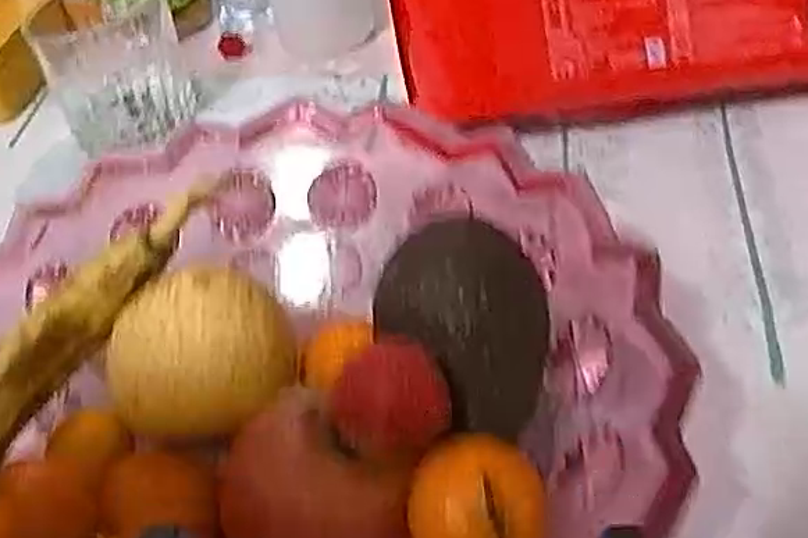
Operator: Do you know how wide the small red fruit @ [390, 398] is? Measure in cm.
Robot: It measures about 3.5 cm.
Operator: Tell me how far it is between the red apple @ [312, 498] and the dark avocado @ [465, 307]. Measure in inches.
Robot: ~2.8 in
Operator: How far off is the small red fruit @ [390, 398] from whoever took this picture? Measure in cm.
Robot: 23.5 cm or so.
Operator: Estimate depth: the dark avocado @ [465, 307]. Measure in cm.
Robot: It's 25.3 cm away.
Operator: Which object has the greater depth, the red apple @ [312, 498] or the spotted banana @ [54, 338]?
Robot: The spotted banana is the farther one.
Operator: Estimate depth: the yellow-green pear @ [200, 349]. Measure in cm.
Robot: It's roughly 26.9 cm from the lens.
